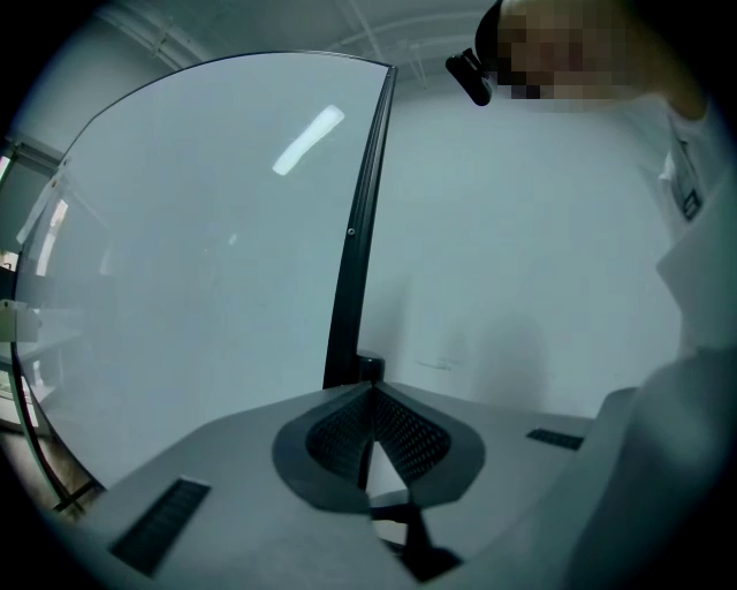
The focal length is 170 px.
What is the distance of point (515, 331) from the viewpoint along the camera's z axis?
47.0 cm

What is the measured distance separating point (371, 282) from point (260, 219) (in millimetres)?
841

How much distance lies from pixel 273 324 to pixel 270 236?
20.03 inches

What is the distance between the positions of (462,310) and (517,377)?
0.985 feet

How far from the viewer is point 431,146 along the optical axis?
0.712 m

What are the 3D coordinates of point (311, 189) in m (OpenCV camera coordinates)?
(-0.355, -0.642, 0.941)

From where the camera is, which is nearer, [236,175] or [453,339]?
[453,339]

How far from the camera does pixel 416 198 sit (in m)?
0.687

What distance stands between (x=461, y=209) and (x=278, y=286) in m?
0.952

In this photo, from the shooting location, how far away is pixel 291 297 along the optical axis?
83.7cm

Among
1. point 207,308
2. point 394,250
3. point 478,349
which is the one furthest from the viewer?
point 207,308

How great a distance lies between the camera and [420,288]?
61.3cm

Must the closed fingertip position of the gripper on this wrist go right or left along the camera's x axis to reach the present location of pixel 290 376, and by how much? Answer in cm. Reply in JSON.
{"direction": "left", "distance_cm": 39.3}

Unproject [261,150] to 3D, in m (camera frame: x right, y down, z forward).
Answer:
(-0.861, -1.155, 1.020)

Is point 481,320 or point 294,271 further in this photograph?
point 294,271

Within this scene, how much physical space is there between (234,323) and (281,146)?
1340 millimetres

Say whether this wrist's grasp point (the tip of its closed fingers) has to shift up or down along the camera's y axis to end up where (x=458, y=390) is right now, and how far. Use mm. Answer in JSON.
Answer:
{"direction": "down", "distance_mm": 269}

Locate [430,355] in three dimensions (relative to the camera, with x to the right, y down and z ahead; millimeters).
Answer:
(207, 210, 559)

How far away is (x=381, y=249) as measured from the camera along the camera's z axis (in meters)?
0.700

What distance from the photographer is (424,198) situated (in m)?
0.673

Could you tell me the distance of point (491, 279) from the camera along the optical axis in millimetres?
530

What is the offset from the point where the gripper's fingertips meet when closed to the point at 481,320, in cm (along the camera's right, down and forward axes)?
(36.7, 3.6, 40.8)

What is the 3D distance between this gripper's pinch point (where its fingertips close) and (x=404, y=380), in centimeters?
54.4

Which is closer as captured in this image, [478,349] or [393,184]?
[478,349]

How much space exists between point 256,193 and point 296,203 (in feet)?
1.160

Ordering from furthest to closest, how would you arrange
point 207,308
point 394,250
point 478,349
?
point 207,308, point 394,250, point 478,349

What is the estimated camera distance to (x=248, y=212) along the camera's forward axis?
943 mm
